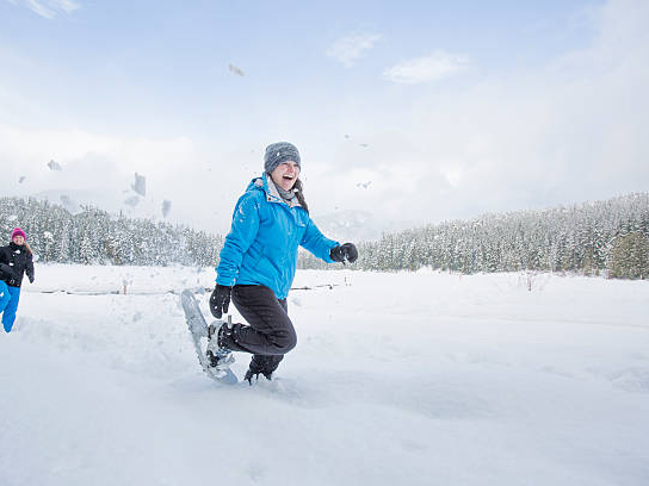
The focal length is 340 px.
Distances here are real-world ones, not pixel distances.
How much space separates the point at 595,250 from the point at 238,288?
228 feet

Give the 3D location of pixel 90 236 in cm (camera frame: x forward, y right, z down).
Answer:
(5637, -4054, -114)

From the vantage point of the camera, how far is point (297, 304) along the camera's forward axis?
14.3 metres

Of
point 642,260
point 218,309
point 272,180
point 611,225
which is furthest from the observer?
point 611,225

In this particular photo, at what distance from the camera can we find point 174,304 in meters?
6.57

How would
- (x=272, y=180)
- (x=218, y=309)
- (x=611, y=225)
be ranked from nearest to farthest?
(x=218, y=309)
(x=272, y=180)
(x=611, y=225)

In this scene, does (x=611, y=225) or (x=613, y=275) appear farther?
(x=611, y=225)

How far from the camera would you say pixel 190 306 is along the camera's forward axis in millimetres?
2909

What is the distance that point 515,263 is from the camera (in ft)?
231

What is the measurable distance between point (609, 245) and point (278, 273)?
212ft

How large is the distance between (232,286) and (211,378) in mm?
841

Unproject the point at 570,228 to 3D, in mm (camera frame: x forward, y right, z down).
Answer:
(72168, 50486, -3081)

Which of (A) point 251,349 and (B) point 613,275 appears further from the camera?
(B) point 613,275

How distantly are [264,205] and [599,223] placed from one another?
268 ft

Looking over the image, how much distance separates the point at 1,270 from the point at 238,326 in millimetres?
6068

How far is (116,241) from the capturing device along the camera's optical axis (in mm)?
59053

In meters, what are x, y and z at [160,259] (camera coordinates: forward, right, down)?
(57.64, -28.75, 2.80)

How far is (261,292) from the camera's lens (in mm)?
2610

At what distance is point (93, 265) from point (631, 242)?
7388 centimetres

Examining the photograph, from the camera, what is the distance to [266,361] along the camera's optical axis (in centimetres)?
279

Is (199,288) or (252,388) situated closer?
(252,388)

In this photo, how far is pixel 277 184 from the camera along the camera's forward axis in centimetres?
295

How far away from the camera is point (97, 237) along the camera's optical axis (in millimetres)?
57887
